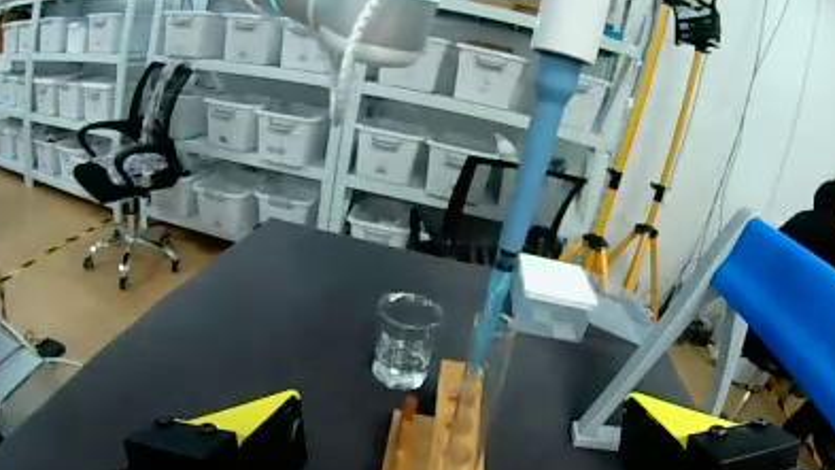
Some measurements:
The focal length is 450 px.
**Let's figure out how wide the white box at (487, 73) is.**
0.25 metres

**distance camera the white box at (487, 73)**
1.74 metres

